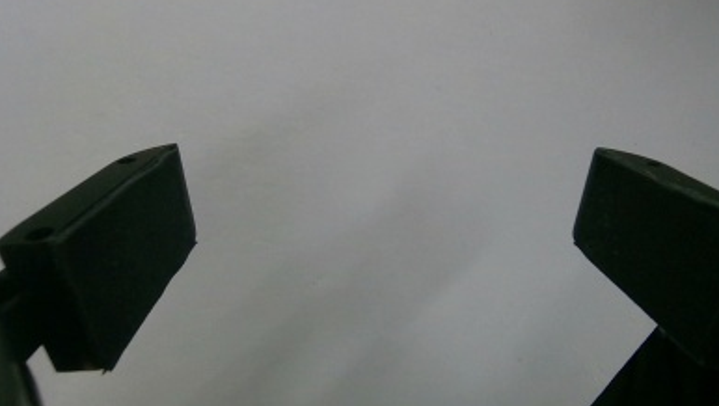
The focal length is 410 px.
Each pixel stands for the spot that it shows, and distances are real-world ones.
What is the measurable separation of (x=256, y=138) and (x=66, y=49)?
11.7 cm

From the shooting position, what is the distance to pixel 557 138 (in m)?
0.205

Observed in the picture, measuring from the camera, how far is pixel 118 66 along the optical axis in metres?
0.208

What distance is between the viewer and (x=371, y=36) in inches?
9.01

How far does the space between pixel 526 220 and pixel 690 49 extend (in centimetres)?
17.1

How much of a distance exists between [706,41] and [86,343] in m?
0.337

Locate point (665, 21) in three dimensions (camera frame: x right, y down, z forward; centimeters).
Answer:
(19.3, -11.5, 25.1)

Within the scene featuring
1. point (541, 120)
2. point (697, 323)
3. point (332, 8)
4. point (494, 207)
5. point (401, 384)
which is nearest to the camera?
point (697, 323)

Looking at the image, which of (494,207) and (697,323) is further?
(494,207)

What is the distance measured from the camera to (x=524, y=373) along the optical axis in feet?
0.506

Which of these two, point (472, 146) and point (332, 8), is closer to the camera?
point (472, 146)

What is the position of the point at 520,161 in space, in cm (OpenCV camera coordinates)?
(7.9, -2.1, 19.8)

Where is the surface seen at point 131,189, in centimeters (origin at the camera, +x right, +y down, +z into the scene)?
(-3.9, -0.2, 6.9)

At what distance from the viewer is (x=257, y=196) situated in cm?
18.0

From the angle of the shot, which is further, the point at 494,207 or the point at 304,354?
the point at 494,207

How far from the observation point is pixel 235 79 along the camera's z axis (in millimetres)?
209

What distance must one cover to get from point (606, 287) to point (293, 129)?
0.158m

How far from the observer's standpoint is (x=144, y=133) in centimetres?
19.1

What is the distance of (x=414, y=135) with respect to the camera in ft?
0.657

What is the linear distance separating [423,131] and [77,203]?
0.162 m

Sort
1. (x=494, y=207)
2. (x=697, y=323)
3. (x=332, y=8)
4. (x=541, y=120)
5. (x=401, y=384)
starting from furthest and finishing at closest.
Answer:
(x=332, y=8) → (x=541, y=120) → (x=494, y=207) → (x=401, y=384) → (x=697, y=323)

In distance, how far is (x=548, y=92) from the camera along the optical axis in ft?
0.719

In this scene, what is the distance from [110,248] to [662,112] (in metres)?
0.262
